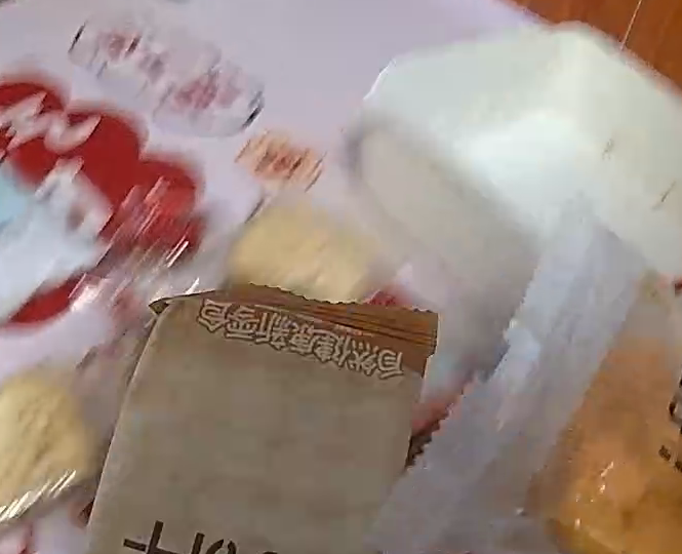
- How far from the camera would you say the brown cracker pack at column 227, row 552 is?
- 10.4cm
- How far from the camera would you say the point at column 228, row 122 is?
- 44.3cm
- How far from the camera would you say the point at column 428, row 251 is?
- 36.6cm
- How far from the camera would you say the point at column 297, row 411 is?
- 11.9cm
- How far from the camera would you say the point at column 15, row 294 is?
- 29.7cm
- How far from the camera would you say the point at column 26, row 382 is?
- 25.4cm
